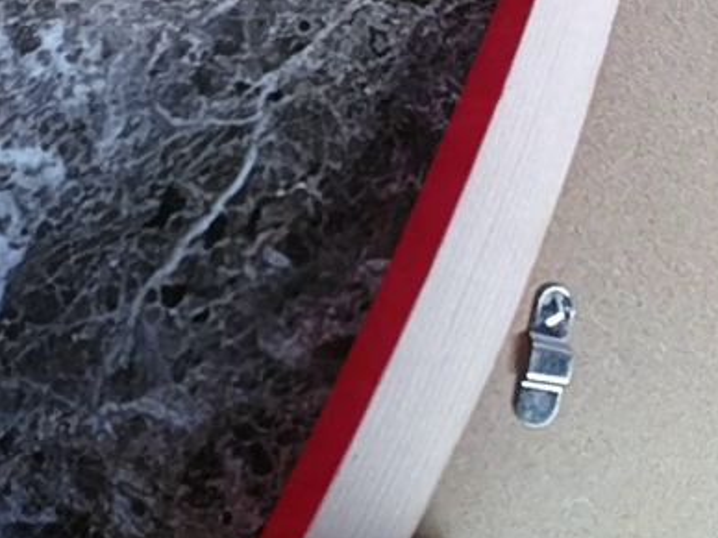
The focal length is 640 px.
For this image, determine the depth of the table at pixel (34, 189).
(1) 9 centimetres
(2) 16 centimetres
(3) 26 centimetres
1
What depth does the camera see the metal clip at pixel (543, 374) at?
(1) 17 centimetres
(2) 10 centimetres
2
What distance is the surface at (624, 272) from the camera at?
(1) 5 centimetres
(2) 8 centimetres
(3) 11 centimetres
3
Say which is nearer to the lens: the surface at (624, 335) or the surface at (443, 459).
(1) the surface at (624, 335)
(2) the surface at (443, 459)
2
